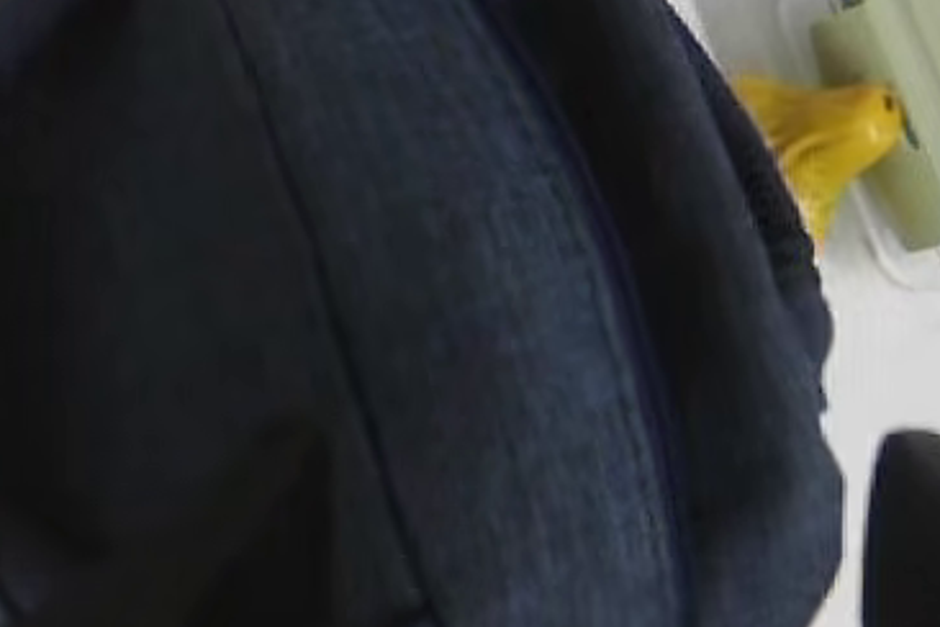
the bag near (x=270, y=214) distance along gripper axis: 0.061 m.
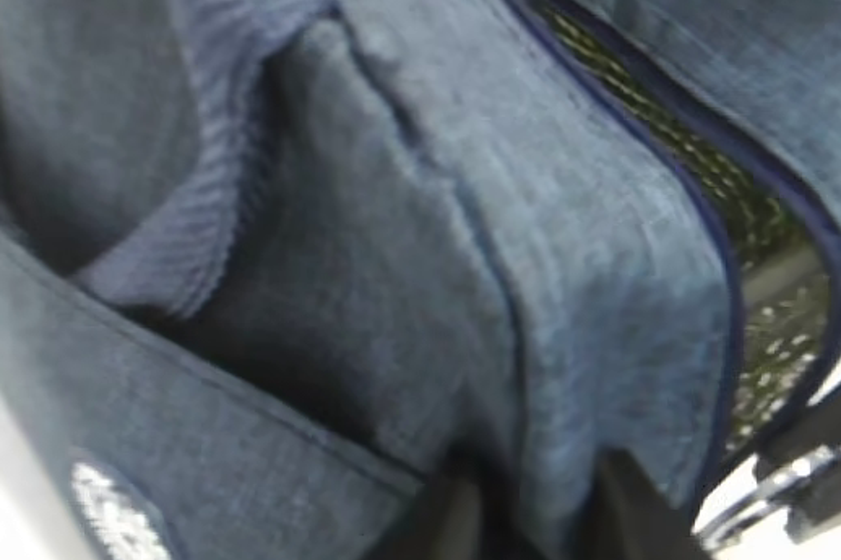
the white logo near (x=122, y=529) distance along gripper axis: 0.032 m.
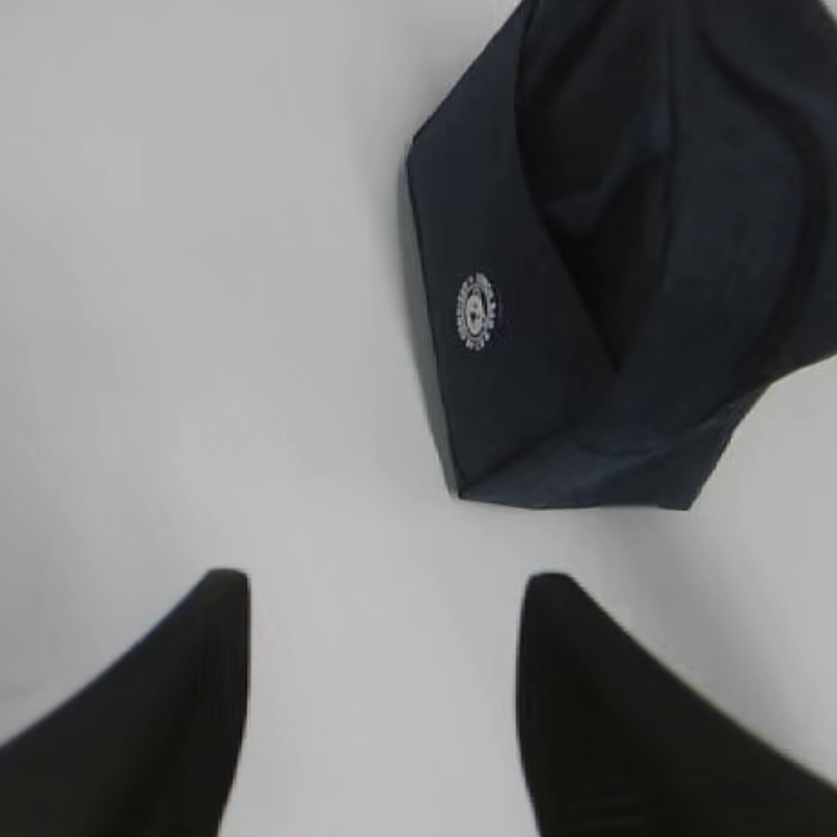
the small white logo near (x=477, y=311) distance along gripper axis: 0.267 m.
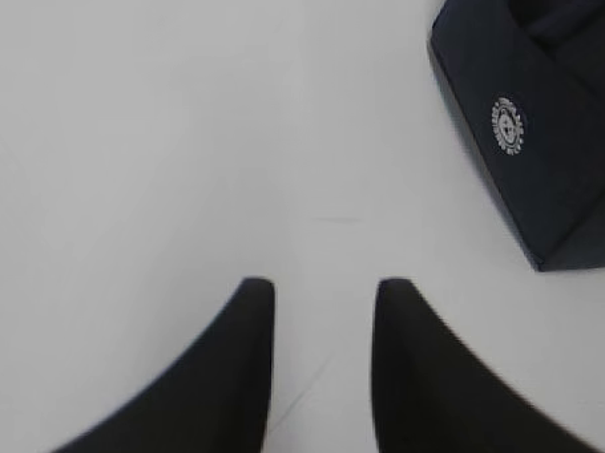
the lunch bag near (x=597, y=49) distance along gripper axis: 0.206 m.
